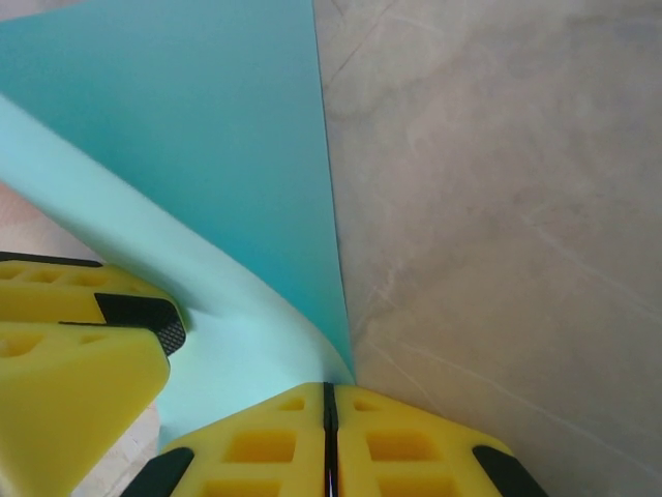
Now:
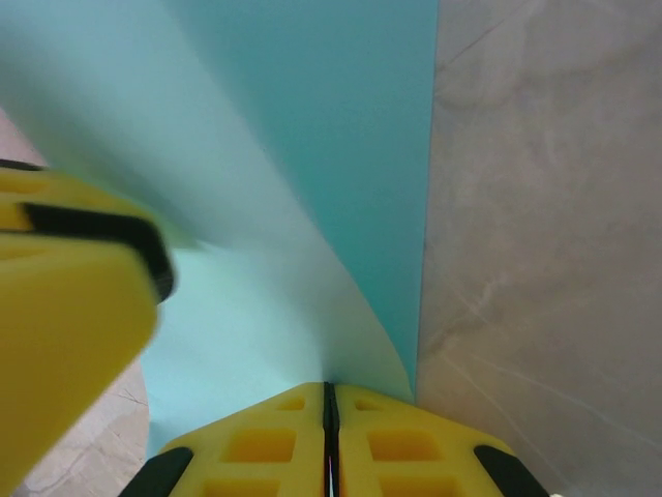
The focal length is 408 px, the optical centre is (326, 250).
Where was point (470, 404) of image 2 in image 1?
[396, 386]
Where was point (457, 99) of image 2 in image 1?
[340, 112]
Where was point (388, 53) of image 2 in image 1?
[287, 78]
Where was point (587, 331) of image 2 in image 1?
[471, 308]
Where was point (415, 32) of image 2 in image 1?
[302, 60]
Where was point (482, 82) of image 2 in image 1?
[355, 95]
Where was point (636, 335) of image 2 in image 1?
[508, 308]
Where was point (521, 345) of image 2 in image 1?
[425, 325]
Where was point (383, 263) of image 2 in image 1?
[310, 259]
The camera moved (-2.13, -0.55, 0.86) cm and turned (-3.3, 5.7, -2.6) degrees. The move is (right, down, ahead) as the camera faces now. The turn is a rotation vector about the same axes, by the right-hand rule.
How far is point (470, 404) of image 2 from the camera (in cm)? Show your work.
In image 1: (396, 386)
Lens distortion: small
With the camera's turn undone = (396, 386) rotated by (3.3, -5.7, 2.6) degrees = (348, 361)
Shift in x = 348 − 470 = -122 px
Pixels from centre = 348 − 326 = 22 px
Depth = (focal length × move right − pixels from centre × move ahead) / shift = (408 × (-2.13) − 22 × 0.86) / (-122) = (-869.04 − 18.92) / (-122) = -887.96 / (-122) = 7.3 cm
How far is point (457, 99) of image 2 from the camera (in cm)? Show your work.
In image 1: (340, 112)
Lens distortion: small
With the camera's turn undone = (340, 112) rotated by (3.3, -5.7, 2.6) degrees = (306, 85)
Shift in x = 306 − 457 = -151 px
Pixels from centre = 306 − 326 = -20 px
Depth = (focal length × move right − pixels from centre × move ahead) / shift = (408 × (-2.13) − (-20) × 0.86) / (-151) = (-869.04 − (-17.2)) / (-151) = -851.84 / (-151) = 5.6 cm
